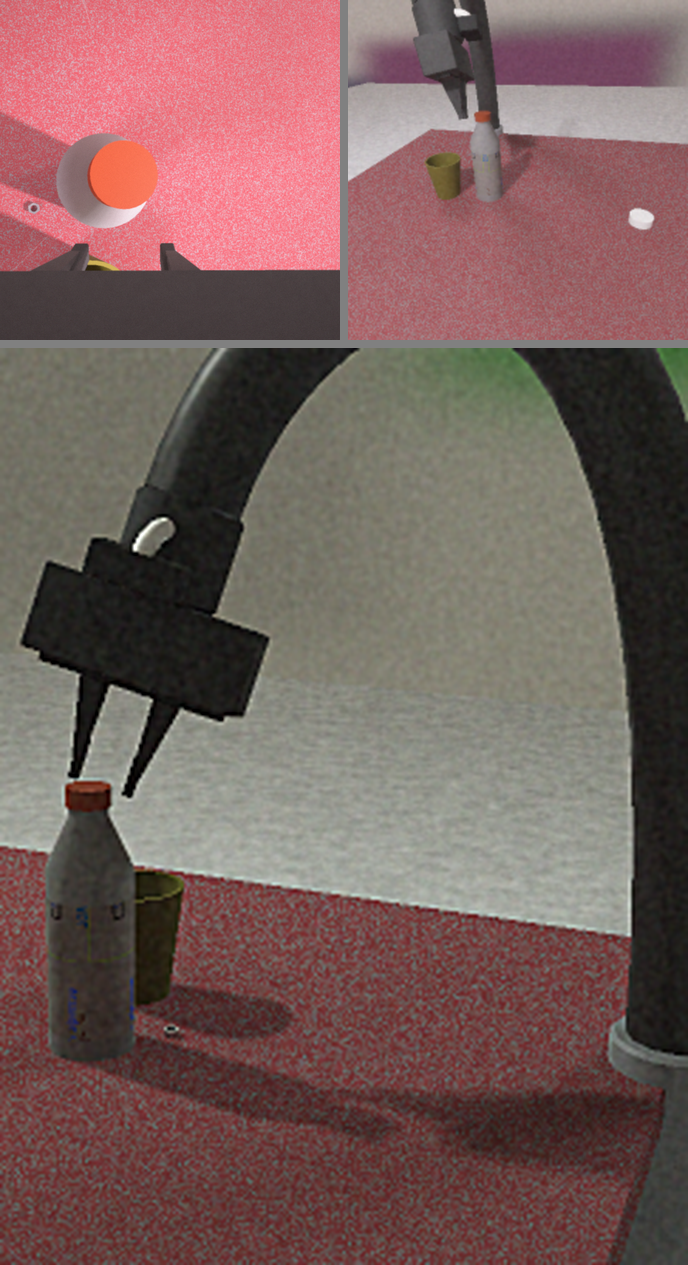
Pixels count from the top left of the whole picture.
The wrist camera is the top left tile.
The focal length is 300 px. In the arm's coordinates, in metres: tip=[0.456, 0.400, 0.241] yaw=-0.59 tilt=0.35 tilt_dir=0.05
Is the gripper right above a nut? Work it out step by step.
Nut: at (33, 204)
Spot straight below the gripper: (88, 220)
Offset right in the image ≈ -0.052 m
Offset up in the image ≈ 0.017 m
Image right, in the arm's axes = (cos(yaw), sin(yaw)) = (cos(-0.59), sin(-0.59)) = (0.831, -0.556)
Image up, in the arm's axes = (-sin(yaw), cos(yaw)) = (0.556, 0.831)
Move = offset right × image right + offset up × image up = -0.052 × (0.831, -0.556) + 0.017 × (0.556, 0.831) = (-0.034, 0.043) m
Goal = tip + move = (0.456, 0.400) + (-0.034, 0.043) = (0.422, 0.443) m
Distance to move = √((-0.034)² + 0.043²) = 0.055 m
Lined up (within 0.02 m)? 0.055 ≥ 0.02, so no
